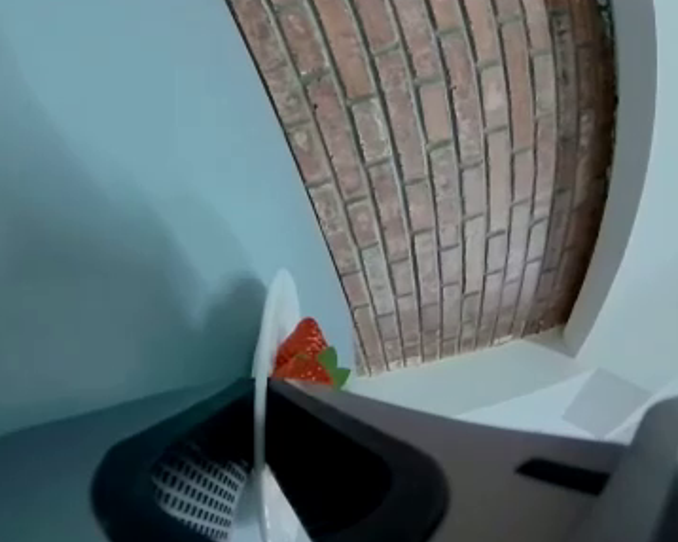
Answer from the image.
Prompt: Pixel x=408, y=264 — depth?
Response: 67.8 centimeters.

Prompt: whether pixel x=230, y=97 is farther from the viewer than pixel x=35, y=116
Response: Yes.

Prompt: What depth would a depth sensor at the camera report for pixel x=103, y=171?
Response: 7.7 centimeters.

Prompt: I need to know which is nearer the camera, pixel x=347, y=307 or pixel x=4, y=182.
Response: Pixel x=4, y=182.

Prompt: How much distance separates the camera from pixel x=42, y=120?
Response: 5.1 centimeters.

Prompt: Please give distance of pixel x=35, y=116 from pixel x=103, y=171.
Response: 3.2 centimeters.

